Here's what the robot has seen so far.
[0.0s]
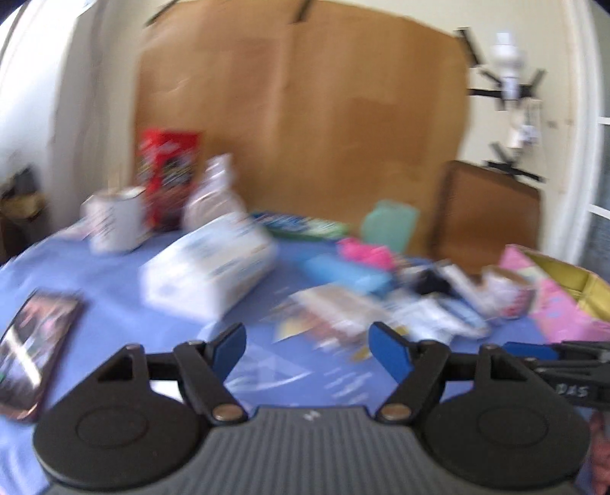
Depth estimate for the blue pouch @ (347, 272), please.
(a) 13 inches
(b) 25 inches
(a)
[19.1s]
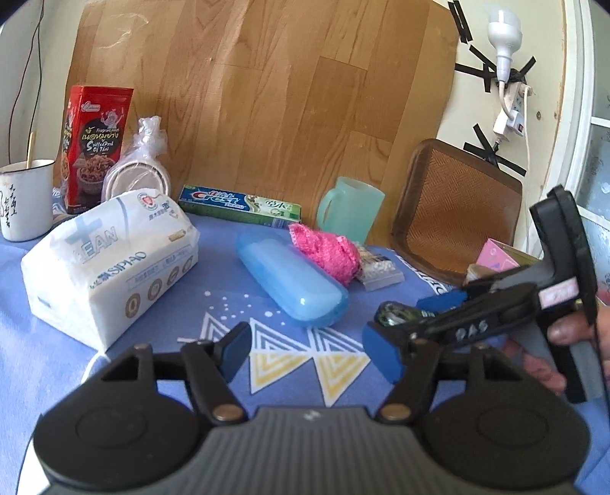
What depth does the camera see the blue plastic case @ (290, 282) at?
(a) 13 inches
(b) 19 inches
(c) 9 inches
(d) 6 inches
(c)
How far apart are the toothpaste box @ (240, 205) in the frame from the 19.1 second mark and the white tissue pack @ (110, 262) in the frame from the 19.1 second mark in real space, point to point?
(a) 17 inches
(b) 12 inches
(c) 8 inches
(b)
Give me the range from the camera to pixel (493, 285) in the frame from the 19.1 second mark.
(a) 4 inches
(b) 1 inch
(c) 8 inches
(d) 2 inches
(c)
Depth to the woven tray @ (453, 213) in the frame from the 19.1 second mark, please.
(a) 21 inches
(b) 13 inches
(a)
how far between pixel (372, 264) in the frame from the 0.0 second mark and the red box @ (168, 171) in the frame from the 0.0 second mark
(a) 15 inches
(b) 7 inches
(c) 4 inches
(a)
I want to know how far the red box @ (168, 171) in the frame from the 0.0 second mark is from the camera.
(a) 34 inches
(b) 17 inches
(b)
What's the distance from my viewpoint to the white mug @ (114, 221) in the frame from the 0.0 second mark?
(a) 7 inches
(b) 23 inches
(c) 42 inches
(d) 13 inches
(d)
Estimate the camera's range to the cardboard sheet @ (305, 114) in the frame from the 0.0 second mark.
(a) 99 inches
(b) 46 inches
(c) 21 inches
(c)
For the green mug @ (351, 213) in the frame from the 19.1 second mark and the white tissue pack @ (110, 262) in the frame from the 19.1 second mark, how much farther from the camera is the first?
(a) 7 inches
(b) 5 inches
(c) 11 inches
(c)
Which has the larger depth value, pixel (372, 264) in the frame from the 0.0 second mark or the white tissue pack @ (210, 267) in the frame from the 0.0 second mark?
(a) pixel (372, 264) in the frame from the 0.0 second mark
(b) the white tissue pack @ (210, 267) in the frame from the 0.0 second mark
(a)
